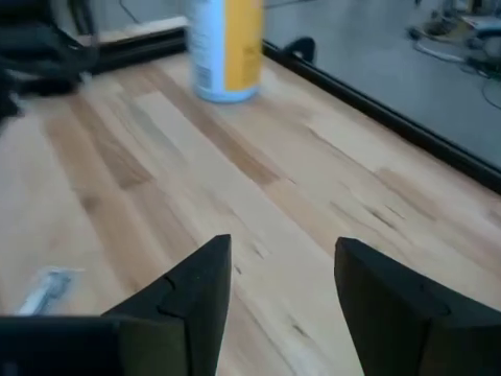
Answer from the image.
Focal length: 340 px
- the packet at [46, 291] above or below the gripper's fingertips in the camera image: below
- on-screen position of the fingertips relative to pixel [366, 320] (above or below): above
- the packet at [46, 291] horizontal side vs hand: left
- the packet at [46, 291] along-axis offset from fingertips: 0.147 m
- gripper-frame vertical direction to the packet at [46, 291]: down
